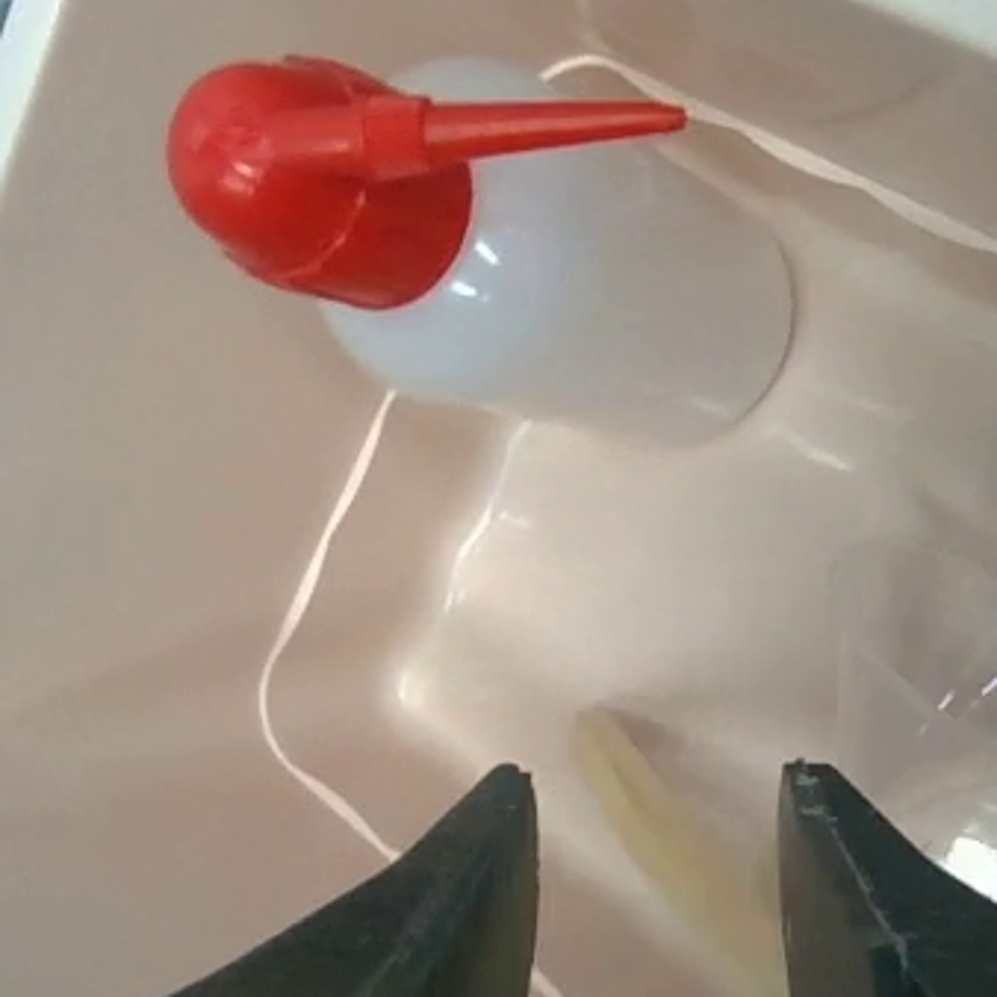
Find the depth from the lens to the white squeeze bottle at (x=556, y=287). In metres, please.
That's 0.211 m.

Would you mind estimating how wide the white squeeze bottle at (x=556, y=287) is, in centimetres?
Around 5.4 cm, I'd say.

